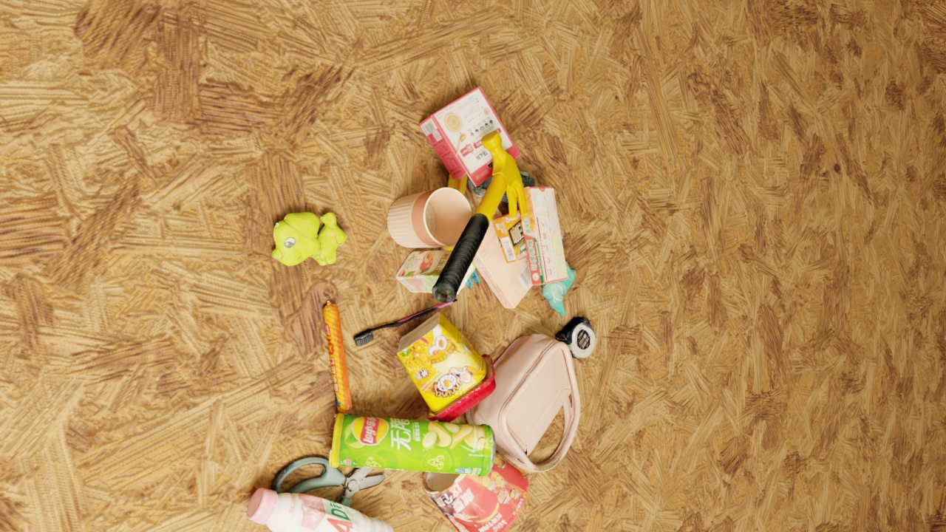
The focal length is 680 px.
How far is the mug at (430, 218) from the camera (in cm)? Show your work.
Edge pixels: (386, 216), (472, 215)
Physical size across the view ≈ 12.4 cm
Size in the image = √((472 - 386)² + (216 - 215)²) = 86 px
Distance = focal length · physical size / size in the image = 680 · 12.4 / 86 = 98.0 cm
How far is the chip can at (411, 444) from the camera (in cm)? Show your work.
Edge pixels: (332, 440), (494, 449)
Physical size across the view ≈ 22.1 cm
Size in the image = √((494 - 332)² + (449 - 440)²) = 162 px
Distance = focal length · physical size / size in the image = 680 · 22.1 / 162 = 92.8 cm
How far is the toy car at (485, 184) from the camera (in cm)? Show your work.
Edge pixels: (473, 193), (535, 181)
Physical size across the view ≈ 10.3 cm
Size in the image = √((535 - 473)² + (193 - 181)²) = 63 px
Distance = focal length · physical size / size in the image = 680 · 10.3 / 63 = 111.2 cm
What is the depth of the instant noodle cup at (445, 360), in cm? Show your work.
Edge pixels: (418, 326), (473, 406)
Physical size across the view ≈ 14.2 cm
Size in the image = √((473 - 418)² + (406 - 326)²) = 97 px
Distance = focal length · physical size / size in the image = 680 · 14.2 / 97 = 99.5 cm
